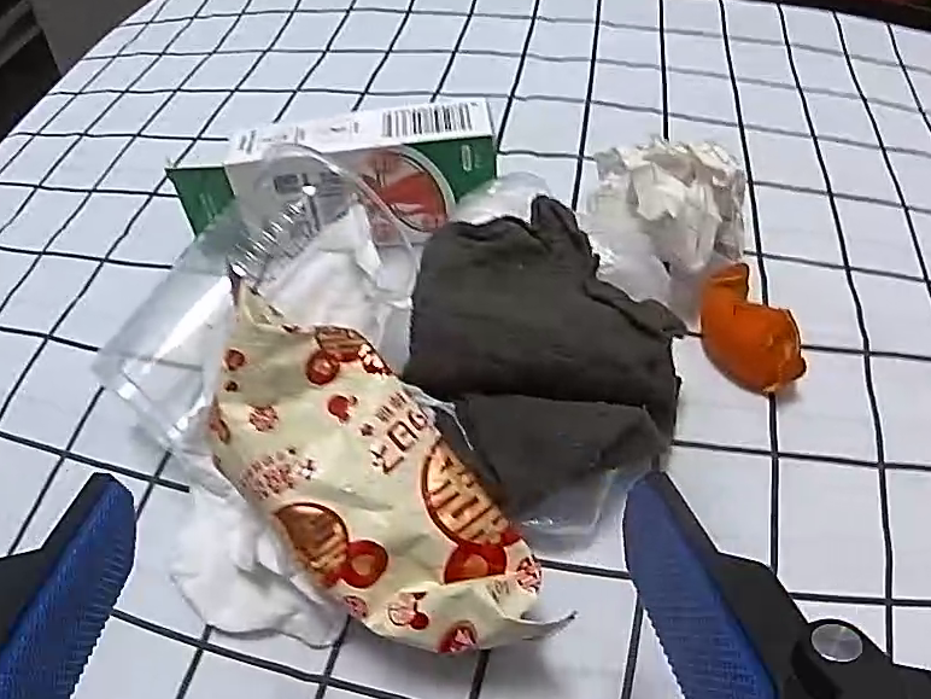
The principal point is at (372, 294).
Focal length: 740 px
1. Using a camera-centered coordinate system with x right, y down, z forward, where is the printed snack wrapper, in inches?
(0.0, 1.6, 6.4)
2. Hey, could you tell me where the orange scrap sits relative to the gripper camera? Give me x, y, z in inches, with the axes defined as x right, y down, z forward.
(4.7, 0.3, 8.6)
3. How many inches is the crumpled white tissue from the camera along each axis? The axes are x right, y down, z forward; give signed x, y, z.
(3.7, -1.3, 8.9)
